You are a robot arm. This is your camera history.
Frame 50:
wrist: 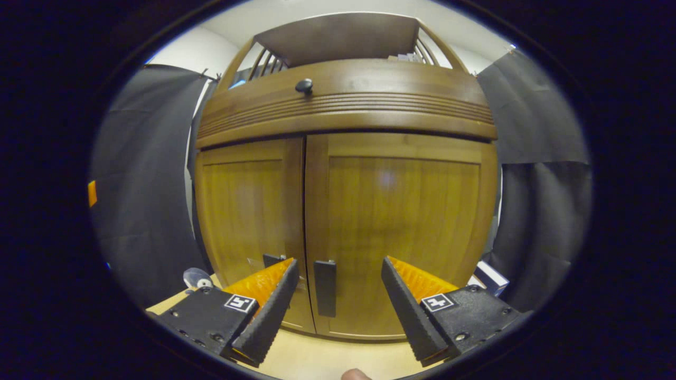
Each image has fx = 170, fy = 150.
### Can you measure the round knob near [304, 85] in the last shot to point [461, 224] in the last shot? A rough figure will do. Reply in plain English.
Straight-line distance, the round knob near [304, 85] in the last shot to point [461, 224] in the last shot: 0.30 m.

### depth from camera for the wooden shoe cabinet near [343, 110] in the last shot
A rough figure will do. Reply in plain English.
The wooden shoe cabinet near [343, 110] in the last shot appears at a camera distance of 0.19 m.

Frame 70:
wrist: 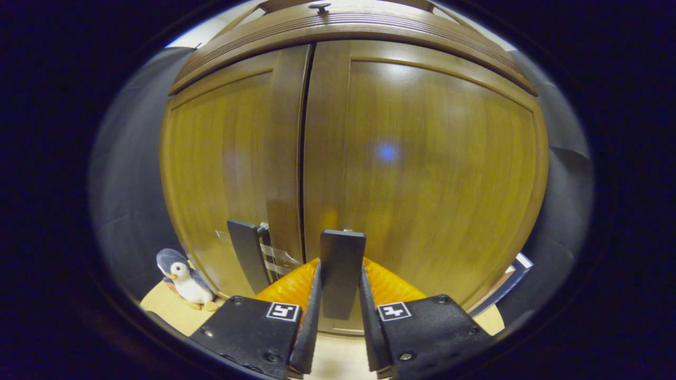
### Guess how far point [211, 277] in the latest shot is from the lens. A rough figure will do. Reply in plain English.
Point [211, 277] in the latest shot is at a depth of 0.25 m.

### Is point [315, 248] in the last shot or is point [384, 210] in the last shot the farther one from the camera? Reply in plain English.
Of point [315, 248] in the last shot and point [384, 210] in the last shot, the one with the larger depth is point [315, 248] in the last shot.

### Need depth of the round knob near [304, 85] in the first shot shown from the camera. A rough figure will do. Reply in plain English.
The round knob near [304, 85] in the first shot shown lies at roughly 0.19 m from the camera.

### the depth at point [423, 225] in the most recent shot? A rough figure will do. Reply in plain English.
Looking through the camera, point [423, 225] in the most recent shot is about 0.13 m away.

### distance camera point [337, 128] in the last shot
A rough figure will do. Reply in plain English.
Measured from the camera, point [337, 128] in the last shot is 0.12 m away.

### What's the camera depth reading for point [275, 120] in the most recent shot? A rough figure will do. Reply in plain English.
Along the camera's viewing axis, point [275, 120] in the most recent shot is 0.12 m out.

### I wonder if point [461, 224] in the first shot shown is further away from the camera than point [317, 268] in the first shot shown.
nope

